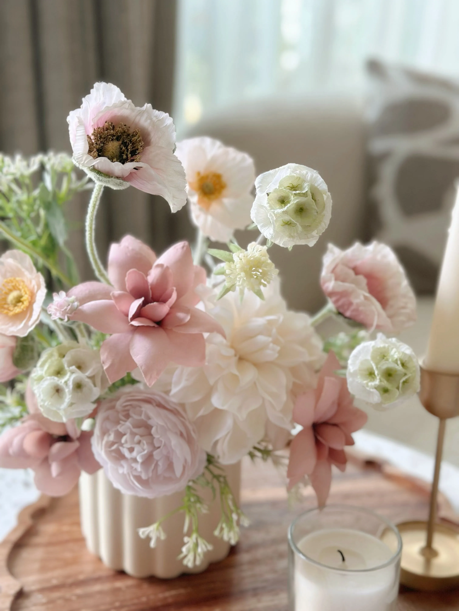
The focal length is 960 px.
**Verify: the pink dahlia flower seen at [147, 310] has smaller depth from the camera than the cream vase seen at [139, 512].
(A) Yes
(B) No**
A

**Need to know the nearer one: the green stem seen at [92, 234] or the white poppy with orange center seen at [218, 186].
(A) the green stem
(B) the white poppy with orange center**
A

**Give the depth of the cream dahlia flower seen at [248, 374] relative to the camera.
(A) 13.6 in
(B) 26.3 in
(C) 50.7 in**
B

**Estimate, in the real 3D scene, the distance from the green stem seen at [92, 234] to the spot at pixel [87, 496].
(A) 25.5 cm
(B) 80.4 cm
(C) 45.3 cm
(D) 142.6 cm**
A

